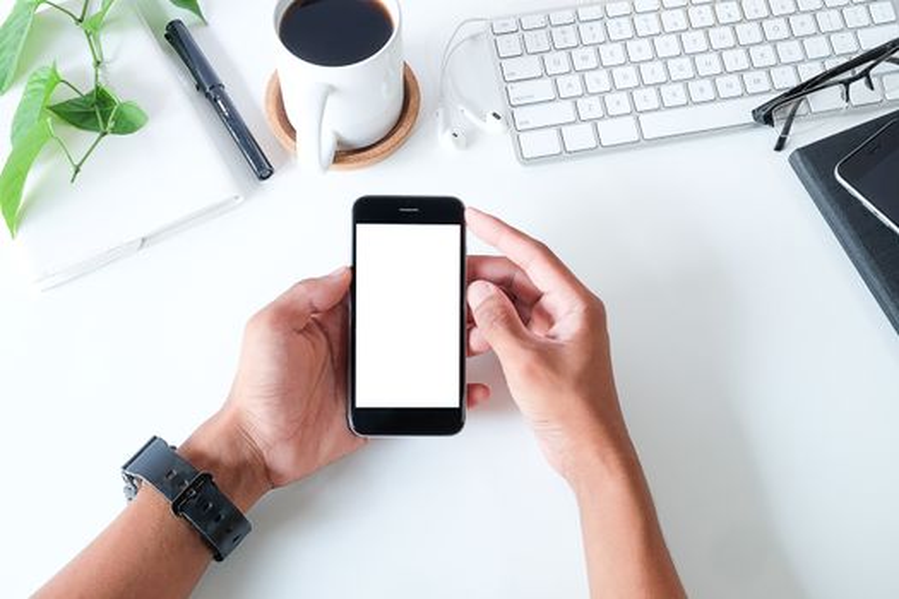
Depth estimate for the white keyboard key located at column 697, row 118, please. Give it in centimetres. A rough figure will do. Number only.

88

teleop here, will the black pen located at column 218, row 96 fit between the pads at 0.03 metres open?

yes

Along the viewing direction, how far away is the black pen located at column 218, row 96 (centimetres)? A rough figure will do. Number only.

87

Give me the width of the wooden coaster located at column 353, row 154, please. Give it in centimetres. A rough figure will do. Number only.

9

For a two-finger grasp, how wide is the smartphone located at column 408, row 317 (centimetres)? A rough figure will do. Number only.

7

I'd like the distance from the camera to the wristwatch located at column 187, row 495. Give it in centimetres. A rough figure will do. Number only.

77

